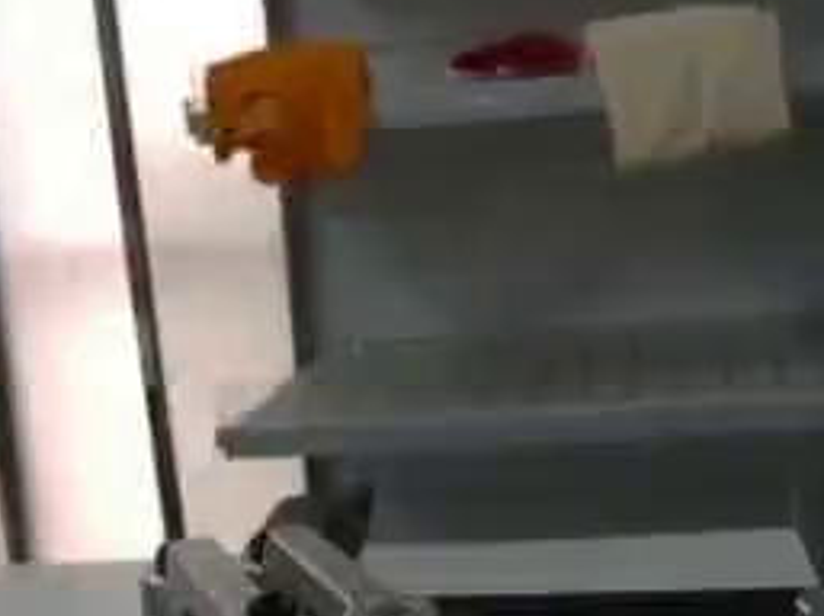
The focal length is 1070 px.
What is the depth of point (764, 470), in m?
1.50
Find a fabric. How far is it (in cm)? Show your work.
Position in the image: (687, 62)
Opposite edges: (604, 96), (781, 68)
Span in the image = sqrt((781 - 604)^2 + (96 - 68)^2) = 179 px
True span: about 18.7 cm
Distance from the camera = focal length * true span / span in the image = 1070 * 18.7 / 179 = 111.8 cm
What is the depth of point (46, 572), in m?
0.67
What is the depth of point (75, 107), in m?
1.82
